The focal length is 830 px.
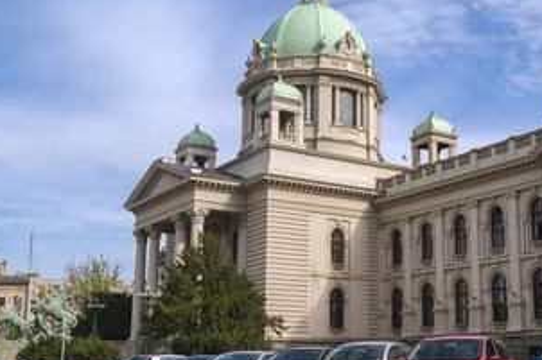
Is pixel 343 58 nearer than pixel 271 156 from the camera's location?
No

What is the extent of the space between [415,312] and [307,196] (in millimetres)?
9825

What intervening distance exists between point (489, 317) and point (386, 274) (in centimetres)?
1008

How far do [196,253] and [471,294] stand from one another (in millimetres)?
15270

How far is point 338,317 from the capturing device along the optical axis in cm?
5214

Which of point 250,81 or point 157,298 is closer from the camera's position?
point 157,298

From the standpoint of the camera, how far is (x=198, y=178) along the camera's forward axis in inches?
2030

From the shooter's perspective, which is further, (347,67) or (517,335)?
(347,67)

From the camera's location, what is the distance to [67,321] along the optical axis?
4541 centimetres

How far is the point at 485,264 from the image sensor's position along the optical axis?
147 ft

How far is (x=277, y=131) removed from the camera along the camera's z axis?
176ft

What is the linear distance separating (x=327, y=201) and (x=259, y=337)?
509 inches

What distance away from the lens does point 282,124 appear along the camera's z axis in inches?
2285

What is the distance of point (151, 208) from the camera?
2295 inches

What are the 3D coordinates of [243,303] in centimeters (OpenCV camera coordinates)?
(-140, 634, 4262)

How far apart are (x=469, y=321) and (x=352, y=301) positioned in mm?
9278

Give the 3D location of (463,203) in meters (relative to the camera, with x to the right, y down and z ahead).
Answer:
(11.16, 1.35, 47.15)

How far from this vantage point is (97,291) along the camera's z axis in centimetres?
7506

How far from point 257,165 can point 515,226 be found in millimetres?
17433

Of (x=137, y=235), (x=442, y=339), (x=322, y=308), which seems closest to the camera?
(x=442, y=339)

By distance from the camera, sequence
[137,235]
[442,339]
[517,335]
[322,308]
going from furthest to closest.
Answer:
[137,235] → [322,308] → [517,335] → [442,339]

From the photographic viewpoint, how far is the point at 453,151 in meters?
59.5

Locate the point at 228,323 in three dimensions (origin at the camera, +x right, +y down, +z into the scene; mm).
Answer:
(-2074, 7146, 41476)
